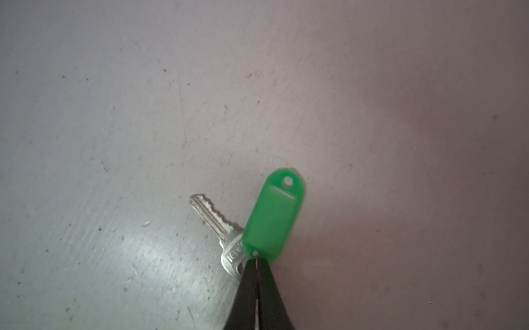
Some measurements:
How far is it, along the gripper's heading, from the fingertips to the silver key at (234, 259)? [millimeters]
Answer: about 9 millimetres
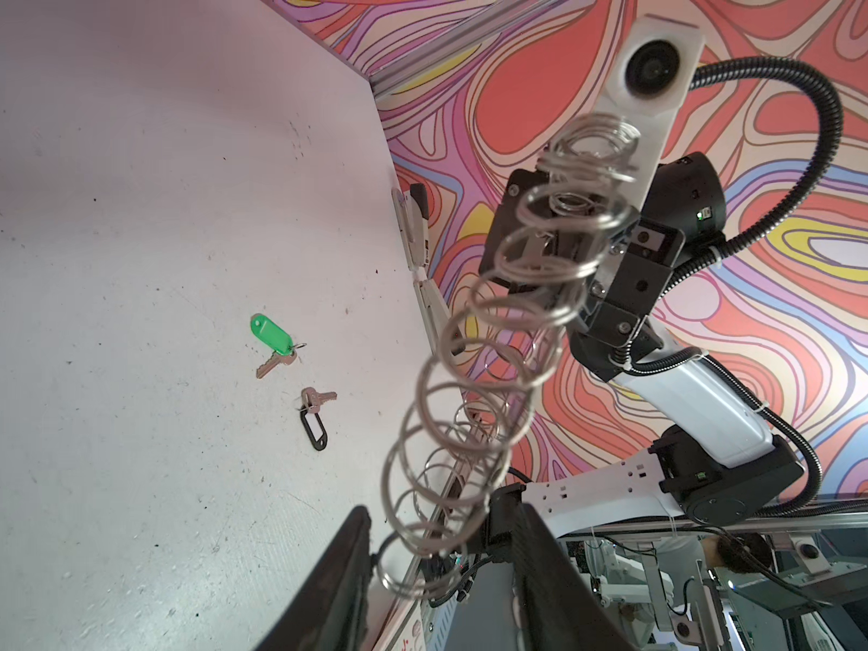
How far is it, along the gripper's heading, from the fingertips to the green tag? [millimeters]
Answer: about 246 millimetres
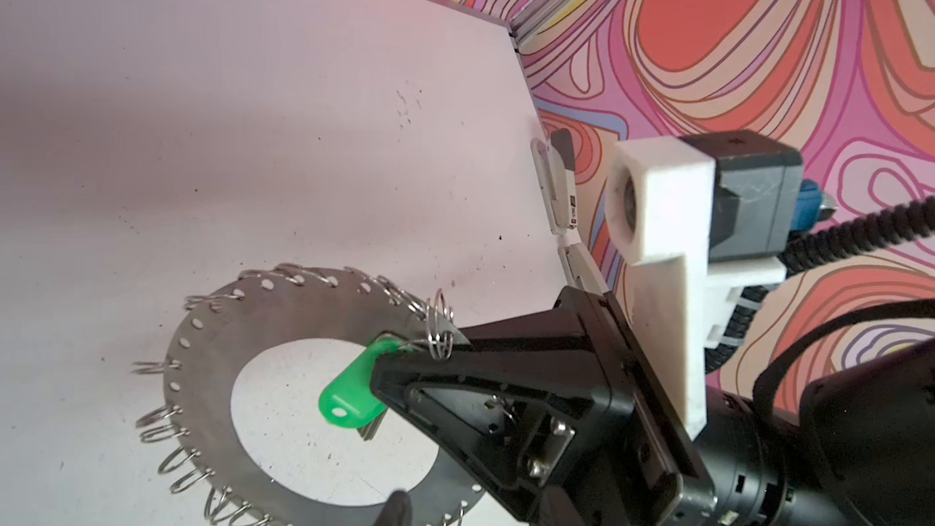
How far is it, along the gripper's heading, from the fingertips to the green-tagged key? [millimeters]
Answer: about 67 millimetres
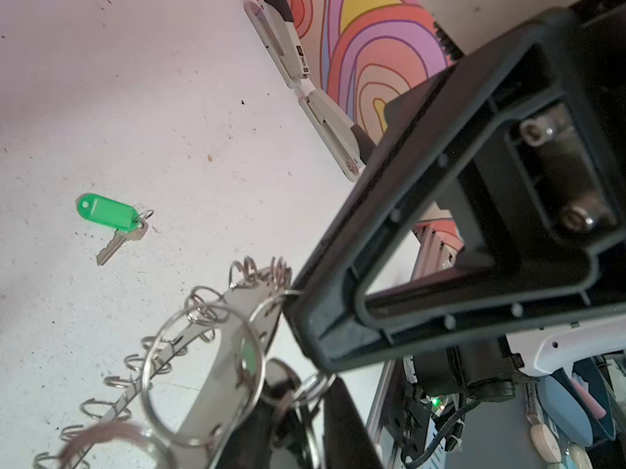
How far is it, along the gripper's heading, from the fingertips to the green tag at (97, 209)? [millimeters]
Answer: about 210 millimetres
